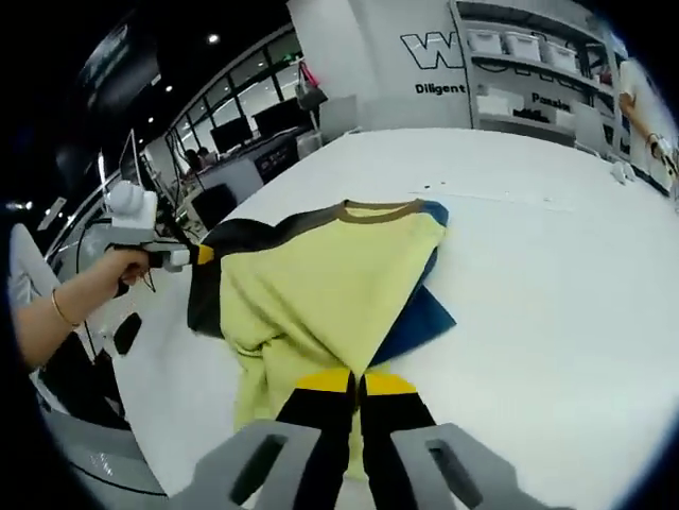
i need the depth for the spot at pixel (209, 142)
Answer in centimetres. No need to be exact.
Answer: 373 cm
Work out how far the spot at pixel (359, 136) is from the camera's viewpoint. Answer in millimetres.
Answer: 851 mm
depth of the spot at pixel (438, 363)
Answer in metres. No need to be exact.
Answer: 0.16 m
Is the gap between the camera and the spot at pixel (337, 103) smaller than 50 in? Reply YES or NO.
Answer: NO
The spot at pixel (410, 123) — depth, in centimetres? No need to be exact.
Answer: 86 cm
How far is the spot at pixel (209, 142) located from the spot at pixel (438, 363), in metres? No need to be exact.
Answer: 5.63 m
